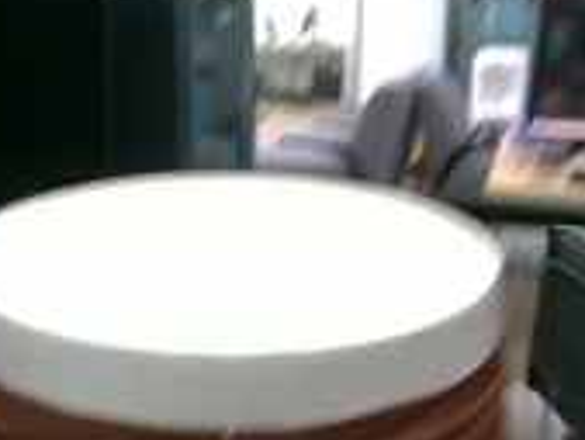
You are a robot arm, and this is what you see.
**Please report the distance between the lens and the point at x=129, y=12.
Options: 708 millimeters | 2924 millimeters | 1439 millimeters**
1439 millimeters

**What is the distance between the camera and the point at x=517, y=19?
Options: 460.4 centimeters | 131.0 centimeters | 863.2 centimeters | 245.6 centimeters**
460.4 centimeters

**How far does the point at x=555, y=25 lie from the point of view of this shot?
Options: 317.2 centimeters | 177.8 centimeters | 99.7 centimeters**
177.8 centimeters

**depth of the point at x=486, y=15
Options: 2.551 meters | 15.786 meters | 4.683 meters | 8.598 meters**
4.683 meters

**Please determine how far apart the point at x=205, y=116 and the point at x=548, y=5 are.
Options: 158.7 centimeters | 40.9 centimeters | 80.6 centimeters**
80.6 centimeters

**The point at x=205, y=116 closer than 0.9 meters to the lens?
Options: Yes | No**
No

